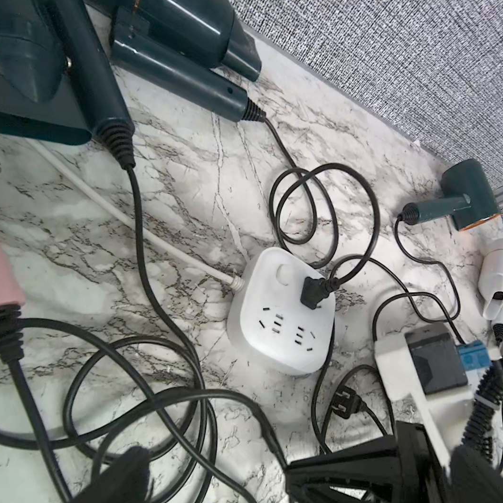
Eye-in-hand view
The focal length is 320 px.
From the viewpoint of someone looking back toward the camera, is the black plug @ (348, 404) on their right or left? left
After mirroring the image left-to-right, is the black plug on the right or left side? left
